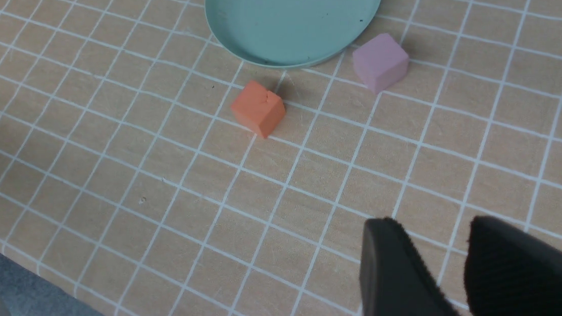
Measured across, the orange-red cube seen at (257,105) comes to 0.047 m.
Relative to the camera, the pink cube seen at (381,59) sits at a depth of 0.414 m.
